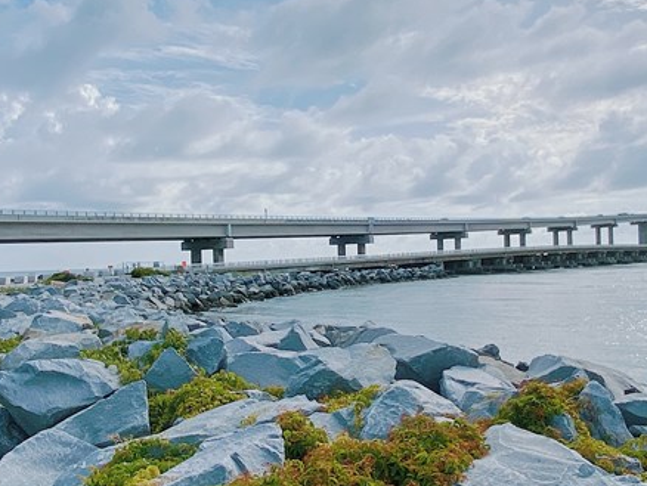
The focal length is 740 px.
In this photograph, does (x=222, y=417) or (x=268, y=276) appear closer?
(x=222, y=417)

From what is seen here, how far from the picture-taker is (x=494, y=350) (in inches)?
466

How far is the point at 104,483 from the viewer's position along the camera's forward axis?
154 inches

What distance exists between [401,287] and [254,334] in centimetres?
3577

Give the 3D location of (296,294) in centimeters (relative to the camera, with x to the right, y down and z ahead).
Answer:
(-153, 291, 4174)

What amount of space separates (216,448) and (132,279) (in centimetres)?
3546

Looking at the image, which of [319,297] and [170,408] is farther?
[319,297]

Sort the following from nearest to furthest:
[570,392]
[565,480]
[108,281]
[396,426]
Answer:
1. [565,480]
2. [396,426]
3. [570,392]
4. [108,281]

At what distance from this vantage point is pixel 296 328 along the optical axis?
10.2 metres

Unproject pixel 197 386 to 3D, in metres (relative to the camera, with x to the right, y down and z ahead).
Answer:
(-1.07, 1.22, 6.32)

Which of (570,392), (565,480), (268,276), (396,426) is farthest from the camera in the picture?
(268,276)

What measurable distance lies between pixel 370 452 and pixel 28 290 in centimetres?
2751

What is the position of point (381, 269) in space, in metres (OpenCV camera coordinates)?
(4.64, 2.13, 58.95)

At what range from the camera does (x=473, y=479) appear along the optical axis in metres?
3.88

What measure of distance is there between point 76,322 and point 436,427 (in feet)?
27.5

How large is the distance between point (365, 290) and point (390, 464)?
132ft

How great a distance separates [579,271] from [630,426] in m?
71.1

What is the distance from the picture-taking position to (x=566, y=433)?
4970mm

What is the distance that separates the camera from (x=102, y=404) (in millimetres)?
5949

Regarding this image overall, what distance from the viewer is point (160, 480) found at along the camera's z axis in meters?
3.61

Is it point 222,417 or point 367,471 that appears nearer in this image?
point 367,471

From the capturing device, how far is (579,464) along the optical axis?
4015 millimetres

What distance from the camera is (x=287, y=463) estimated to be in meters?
3.85
